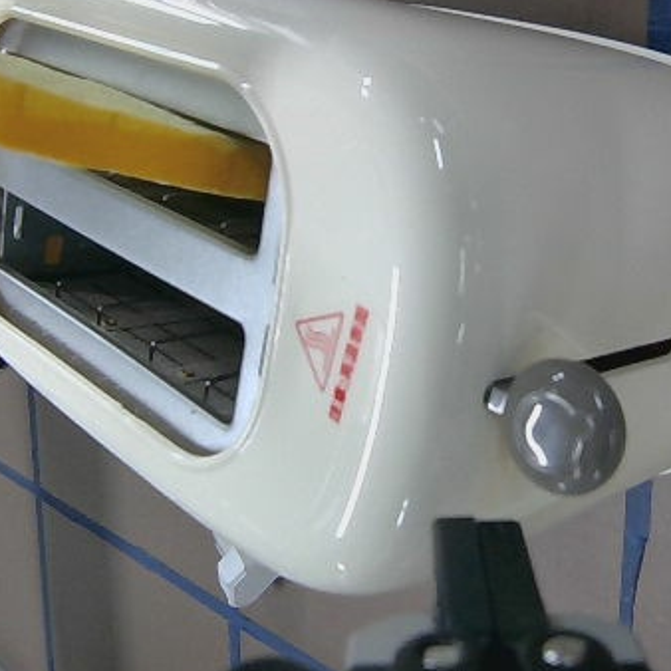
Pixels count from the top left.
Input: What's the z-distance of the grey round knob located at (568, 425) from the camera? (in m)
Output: 0.165 m.
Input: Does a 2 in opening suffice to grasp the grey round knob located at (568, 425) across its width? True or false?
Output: true
